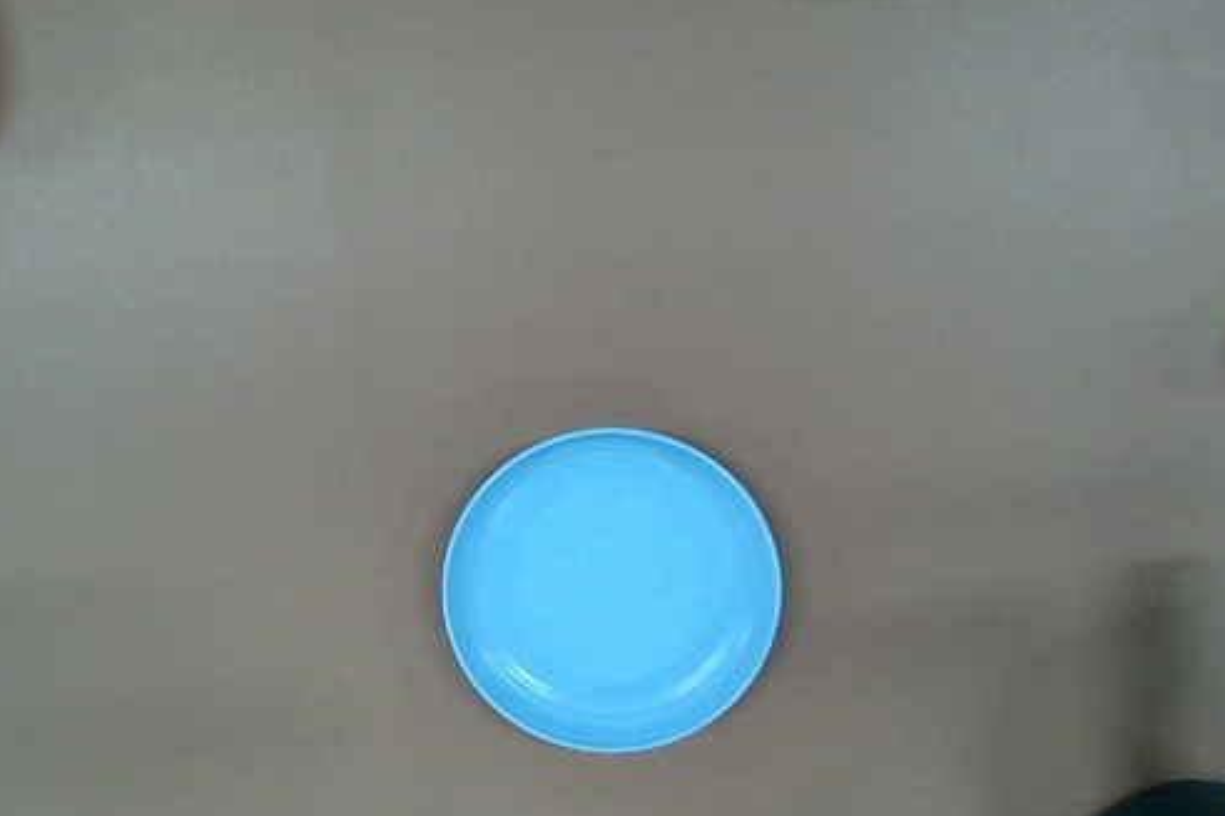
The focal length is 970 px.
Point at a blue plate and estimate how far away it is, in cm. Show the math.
Pixel: (613, 580)
Endpoints: (444, 589), (780, 589)
Size in the image = 780 - 444 = 336 px
Actual size ≈ 19.7 cm
Depth = focal length * actual size / size in the image = 970 * 19.7 / 336 = 56.9 cm
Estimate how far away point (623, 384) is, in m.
0.56
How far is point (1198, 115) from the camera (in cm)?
52.0
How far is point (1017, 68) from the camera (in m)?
0.52
